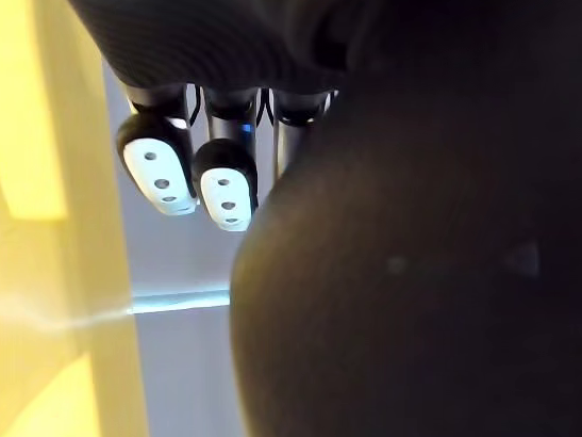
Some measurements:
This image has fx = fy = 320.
Input: How much distance separates the camera from point (211, 35)? [cm]
Output: 6.8 centimeters
Input: Could you tell me how far apart point (38, 326) and point (256, 19) really are? [cm]
Output: 21.8 centimeters
Input: How far does the housing at (434, 293) lie from the point of view of this shot? [cm]
Output: 4.9 centimeters
